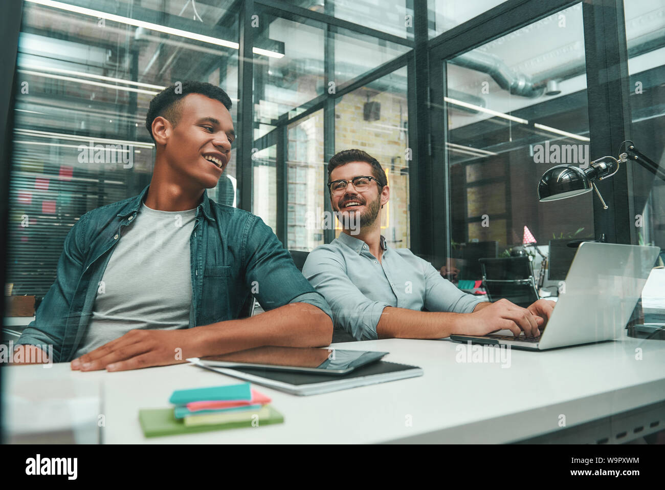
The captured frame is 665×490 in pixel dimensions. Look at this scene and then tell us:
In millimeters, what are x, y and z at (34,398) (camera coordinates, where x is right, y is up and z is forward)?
(-338, -173, 508)

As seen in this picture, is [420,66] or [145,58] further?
[420,66]

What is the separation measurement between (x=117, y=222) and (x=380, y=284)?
1023mm

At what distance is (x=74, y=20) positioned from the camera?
192 centimetres

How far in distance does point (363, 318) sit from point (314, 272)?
0.30 meters

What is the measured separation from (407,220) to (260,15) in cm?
143

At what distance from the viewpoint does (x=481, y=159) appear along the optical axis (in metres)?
2.62

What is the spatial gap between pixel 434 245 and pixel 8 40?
8.06 feet

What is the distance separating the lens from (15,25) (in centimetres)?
67

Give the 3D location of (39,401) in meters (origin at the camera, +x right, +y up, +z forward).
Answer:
(-0.32, -0.17, 0.50)

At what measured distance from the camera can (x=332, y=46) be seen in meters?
2.61

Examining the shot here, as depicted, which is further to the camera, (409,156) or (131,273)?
(409,156)

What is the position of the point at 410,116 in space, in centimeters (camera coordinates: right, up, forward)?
(50, 82, 287)

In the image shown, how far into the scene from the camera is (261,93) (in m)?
2.36

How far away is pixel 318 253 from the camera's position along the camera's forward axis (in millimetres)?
1776

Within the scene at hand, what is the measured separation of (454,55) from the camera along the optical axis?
2.73 m

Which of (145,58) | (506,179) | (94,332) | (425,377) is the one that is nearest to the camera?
(425,377)

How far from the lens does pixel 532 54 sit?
2273mm

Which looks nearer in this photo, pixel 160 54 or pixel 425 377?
pixel 425 377

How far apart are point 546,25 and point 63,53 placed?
7.32ft

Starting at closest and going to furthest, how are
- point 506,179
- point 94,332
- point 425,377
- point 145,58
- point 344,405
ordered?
point 344,405 → point 425,377 → point 94,332 → point 145,58 → point 506,179

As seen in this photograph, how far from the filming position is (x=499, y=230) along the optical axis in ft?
8.10

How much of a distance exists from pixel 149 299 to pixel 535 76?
2098 mm
